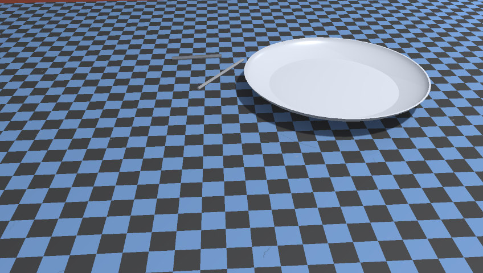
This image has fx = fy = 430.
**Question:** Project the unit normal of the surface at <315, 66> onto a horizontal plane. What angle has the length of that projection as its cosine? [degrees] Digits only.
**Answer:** 90

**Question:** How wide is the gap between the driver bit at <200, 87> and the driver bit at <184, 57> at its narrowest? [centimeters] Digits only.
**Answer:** 2.3

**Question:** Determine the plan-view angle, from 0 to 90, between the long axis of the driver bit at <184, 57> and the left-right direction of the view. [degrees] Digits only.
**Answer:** 7

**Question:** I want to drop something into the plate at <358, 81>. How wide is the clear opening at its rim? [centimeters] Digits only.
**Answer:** 17.2

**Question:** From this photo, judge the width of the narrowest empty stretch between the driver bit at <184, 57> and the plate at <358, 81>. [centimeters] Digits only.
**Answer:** 5.1

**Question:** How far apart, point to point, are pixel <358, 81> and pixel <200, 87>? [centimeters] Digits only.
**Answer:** 15.8

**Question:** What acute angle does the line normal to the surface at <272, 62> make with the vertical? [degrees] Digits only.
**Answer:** 25

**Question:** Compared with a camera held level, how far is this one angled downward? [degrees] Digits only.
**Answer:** 34

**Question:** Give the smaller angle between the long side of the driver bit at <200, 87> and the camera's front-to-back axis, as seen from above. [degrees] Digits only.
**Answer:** 33

